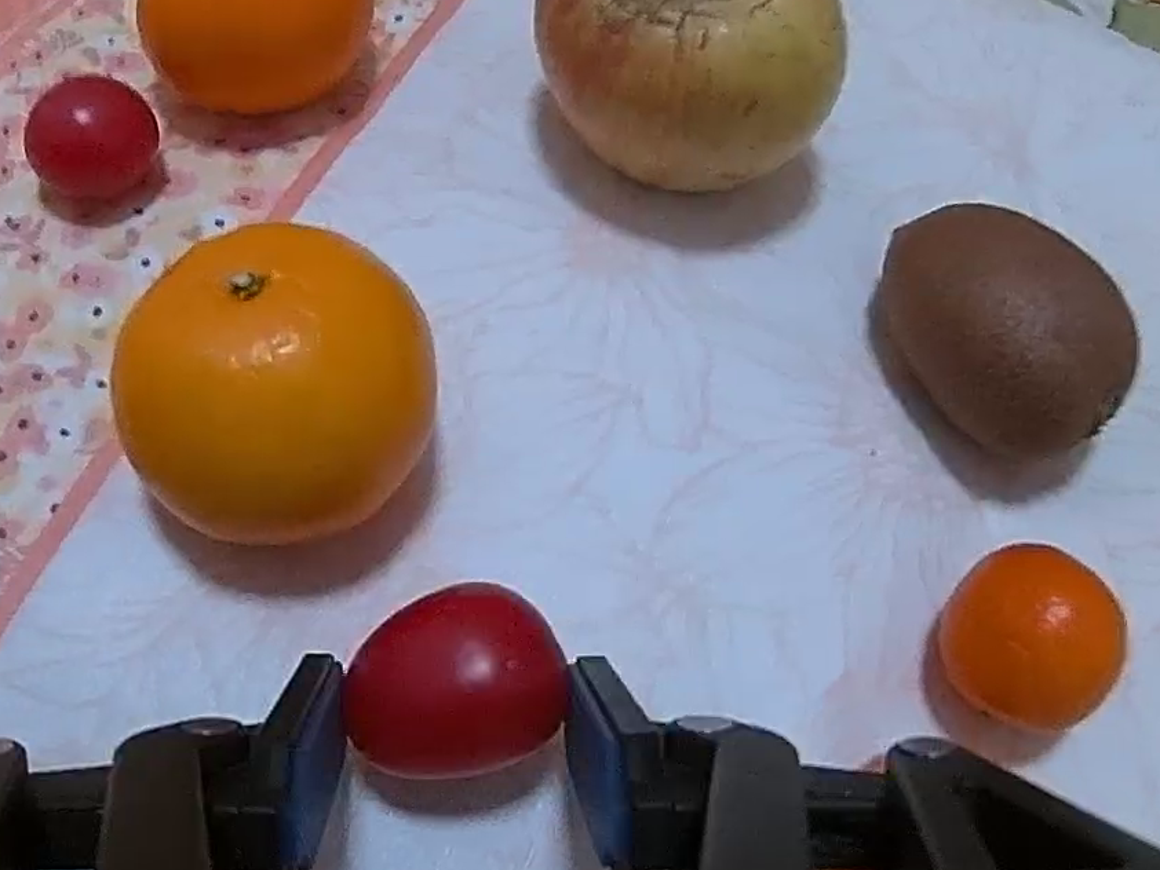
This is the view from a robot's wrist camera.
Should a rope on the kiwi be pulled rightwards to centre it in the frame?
no
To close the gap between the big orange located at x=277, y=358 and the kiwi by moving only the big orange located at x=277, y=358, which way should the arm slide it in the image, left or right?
right
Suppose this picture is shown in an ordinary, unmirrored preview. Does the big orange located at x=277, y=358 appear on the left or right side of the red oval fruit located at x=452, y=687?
left
